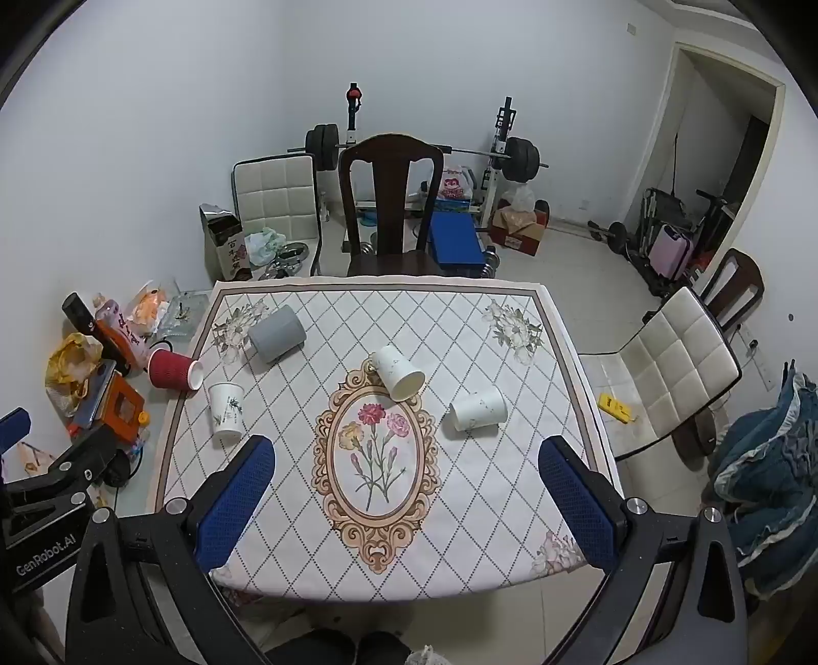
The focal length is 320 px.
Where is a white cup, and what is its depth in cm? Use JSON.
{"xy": [399, 375], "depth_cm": 54.7}
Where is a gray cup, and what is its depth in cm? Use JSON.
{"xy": [274, 335], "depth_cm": 57.9}
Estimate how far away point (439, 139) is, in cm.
195.0
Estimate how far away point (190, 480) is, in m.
0.447
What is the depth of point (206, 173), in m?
0.950
